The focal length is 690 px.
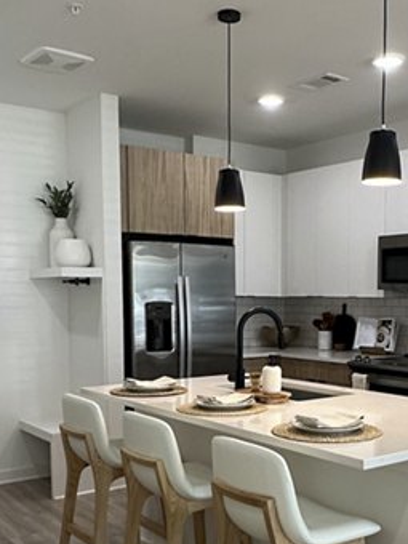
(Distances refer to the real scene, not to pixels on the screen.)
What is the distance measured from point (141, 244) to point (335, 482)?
9.52ft

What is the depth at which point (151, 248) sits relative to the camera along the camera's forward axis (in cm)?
509

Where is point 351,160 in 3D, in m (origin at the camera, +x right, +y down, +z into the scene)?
(1.23, -0.90, 5.77)

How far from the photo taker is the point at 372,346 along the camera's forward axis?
216 inches

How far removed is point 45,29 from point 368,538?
295 cm

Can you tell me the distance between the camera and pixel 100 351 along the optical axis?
196 inches

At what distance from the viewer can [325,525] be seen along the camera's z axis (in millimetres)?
2125

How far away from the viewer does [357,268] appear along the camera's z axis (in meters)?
5.44

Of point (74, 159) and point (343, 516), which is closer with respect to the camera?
point (343, 516)

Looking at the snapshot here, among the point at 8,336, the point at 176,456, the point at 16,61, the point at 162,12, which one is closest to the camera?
the point at 176,456

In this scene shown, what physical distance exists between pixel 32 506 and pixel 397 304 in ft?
10.3

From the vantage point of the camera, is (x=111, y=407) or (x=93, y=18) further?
(x=111, y=407)

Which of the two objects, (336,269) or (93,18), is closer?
(93,18)

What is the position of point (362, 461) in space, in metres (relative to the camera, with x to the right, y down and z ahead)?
(0.46, 0.55, 1.93)

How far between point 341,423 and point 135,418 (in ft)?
2.75

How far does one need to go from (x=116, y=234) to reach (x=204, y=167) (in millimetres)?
934

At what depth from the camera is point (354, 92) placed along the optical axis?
4737mm

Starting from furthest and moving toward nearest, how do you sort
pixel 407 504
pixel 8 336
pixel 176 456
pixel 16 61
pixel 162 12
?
pixel 8 336 → pixel 16 61 → pixel 162 12 → pixel 176 456 → pixel 407 504

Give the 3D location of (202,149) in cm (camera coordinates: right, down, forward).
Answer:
(1, -101, 608)

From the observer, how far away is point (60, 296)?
551 cm

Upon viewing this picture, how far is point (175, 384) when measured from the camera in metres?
3.47

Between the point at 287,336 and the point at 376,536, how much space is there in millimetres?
4154

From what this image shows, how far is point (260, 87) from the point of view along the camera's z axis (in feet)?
15.3
